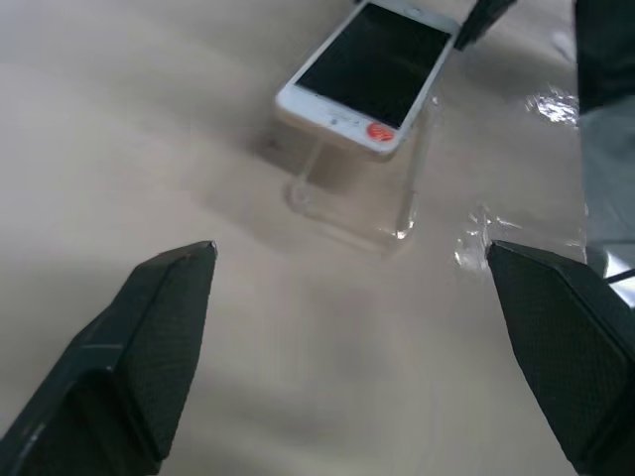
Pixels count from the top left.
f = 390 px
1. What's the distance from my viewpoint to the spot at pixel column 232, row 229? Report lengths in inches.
6.6in
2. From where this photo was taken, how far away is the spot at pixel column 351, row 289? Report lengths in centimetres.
16.1cm
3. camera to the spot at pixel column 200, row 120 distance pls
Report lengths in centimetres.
19.7cm
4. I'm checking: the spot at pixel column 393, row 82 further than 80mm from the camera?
yes
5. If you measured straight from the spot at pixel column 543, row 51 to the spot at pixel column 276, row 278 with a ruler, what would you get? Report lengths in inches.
12.3in
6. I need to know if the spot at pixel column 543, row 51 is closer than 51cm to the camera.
yes
